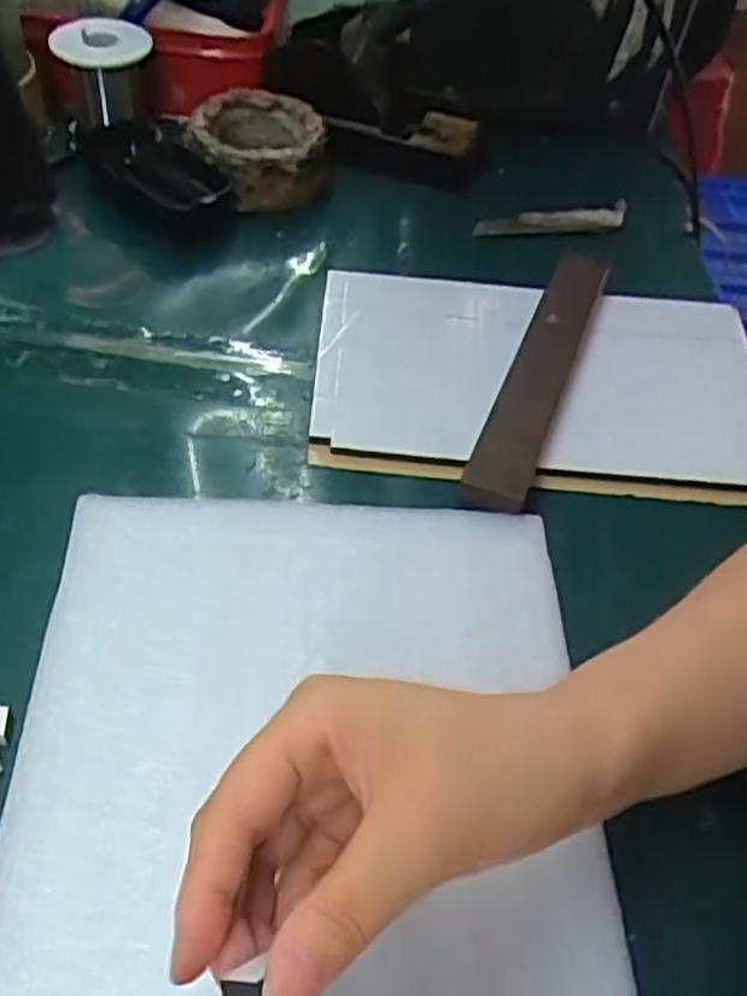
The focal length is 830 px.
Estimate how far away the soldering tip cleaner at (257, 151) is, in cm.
54.5
